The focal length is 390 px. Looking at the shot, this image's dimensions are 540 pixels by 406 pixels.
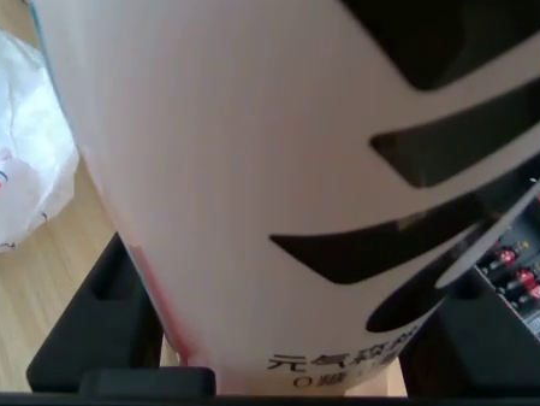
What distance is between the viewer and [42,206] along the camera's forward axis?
9.22 inches

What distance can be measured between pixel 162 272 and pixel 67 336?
24 mm

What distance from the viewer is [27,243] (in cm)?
25.5

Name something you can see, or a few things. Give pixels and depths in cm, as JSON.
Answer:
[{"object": "white bottle", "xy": [257, 162], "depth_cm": 4.5}]

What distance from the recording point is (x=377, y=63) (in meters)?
0.040

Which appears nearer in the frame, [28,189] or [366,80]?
[366,80]

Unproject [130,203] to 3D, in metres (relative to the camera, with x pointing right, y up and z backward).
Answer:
(-0.019, 0.000, -0.053)

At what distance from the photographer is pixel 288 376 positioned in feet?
0.258

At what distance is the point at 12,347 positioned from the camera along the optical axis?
0.198 m

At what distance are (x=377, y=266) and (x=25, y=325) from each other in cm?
22.5

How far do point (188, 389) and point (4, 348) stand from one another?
0.610 feet

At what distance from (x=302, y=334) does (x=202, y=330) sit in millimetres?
18

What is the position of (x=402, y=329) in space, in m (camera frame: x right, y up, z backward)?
(0.024, -0.023, -0.075)

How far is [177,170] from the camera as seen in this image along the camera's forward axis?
0.047 meters

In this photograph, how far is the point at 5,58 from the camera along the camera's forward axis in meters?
0.281

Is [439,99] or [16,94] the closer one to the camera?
[439,99]

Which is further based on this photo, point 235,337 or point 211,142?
point 235,337

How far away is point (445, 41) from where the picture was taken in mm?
40
